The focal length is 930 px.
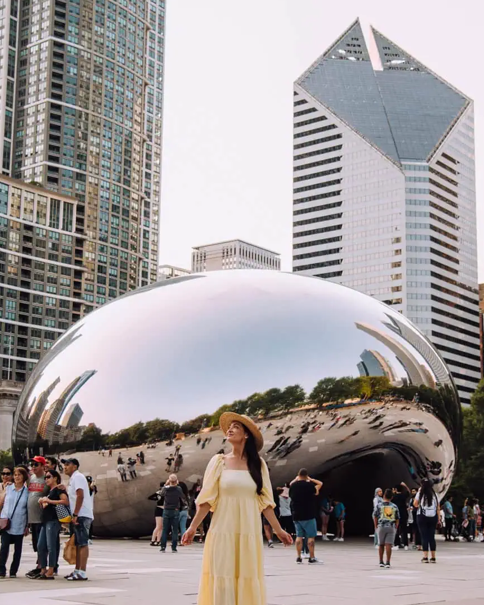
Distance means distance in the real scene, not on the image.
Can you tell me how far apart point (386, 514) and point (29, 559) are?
642cm

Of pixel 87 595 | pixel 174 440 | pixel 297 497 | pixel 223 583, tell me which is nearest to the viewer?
pixel 223 583

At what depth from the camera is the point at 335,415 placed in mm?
21024

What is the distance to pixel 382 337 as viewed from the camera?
22.3m

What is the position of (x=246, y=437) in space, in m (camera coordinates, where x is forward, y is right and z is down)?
(7.02, 0.04, 1.02)

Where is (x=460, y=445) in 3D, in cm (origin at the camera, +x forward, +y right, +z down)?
(2496, 589, 386)

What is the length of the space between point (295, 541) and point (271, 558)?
1.29 m

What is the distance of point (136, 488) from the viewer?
21149 mm

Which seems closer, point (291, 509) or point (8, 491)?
point (8, 491)

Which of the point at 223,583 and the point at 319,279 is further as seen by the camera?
the point at 319,279

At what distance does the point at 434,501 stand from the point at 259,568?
12309mm

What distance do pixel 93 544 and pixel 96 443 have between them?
91.1 inches

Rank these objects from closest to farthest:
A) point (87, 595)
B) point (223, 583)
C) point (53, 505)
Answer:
point (223, 583), point (87, 595), point (53, 505)

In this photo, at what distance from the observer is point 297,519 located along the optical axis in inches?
647

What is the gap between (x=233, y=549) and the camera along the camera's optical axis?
6532 millimetres

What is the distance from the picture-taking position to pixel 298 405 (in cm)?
2075

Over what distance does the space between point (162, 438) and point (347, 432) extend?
4309 mm

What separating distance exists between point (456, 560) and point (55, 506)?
9306 millimetres

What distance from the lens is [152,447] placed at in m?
20.5

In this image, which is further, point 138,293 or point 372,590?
point 138,293

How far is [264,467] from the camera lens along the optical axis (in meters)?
7.08

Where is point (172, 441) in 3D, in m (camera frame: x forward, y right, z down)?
(20.38, -1.54, 3.07)

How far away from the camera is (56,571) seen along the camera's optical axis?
13.0 meters
